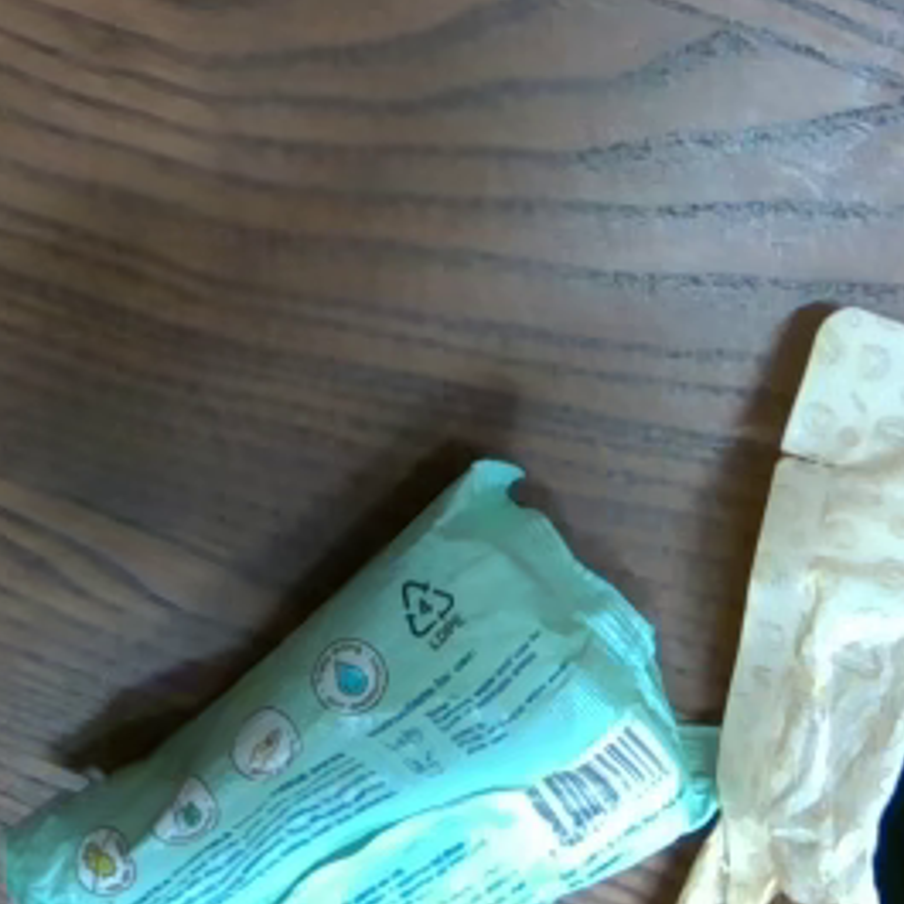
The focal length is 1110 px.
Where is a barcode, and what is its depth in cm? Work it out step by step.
Pixel: (581, 796)
Edge pixels: (547, 821), (653, 746)
Span in the image = √((653 − 547)² + (821 − 746)²) = 130 px
Real span ≈ 2.3 cm
Distance = focal length × real span ÷ span in the image = 1110 × 2.3 ÷ 130 = 19.6 cm
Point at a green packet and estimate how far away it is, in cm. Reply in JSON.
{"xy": [445, 762], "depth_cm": 19.4}
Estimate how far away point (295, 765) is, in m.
0.197
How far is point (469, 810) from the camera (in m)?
0.198
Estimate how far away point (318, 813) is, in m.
0.198
